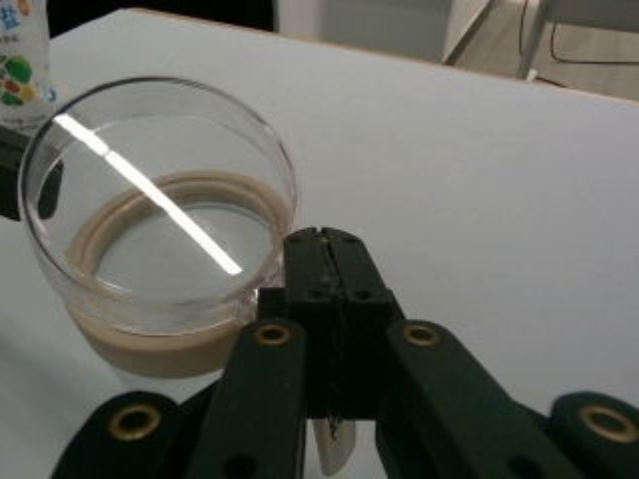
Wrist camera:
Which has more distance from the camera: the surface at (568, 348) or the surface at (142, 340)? surface at (568, 348)
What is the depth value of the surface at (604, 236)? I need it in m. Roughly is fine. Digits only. 0.27
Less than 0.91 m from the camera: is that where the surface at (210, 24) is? Yes.
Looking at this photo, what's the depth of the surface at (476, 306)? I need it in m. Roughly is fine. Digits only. 0.24
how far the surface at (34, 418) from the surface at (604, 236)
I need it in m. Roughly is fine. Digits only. 0.32
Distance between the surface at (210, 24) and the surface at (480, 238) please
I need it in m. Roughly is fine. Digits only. 0.43
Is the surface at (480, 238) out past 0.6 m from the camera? No.
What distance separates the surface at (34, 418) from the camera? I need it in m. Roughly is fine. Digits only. 0.19
